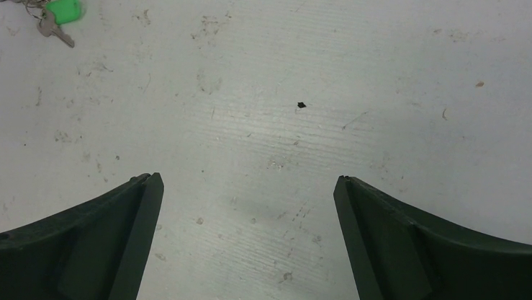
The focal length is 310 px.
[request] Suppose the image is cut in two down the middle and only the left piece is saved. Is the bare silver key seen at (49, 29) in the saved piece? Format: JSON
[reply] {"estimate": "yes"}
[request] Hand placement for shoving the bare silver key seen at (49, 29) toward the gripper: right or left side of it, from the camera's view? Format: JSON
[reply] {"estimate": "left"}
[request] If the gripper slid straight sideways into the green-tagged key seen at (64, 7), which side of the green-tagged key seen at (64, 7), as the camera sees it, would take the hit, left or right? Format: JSON
[reply] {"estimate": "right"}
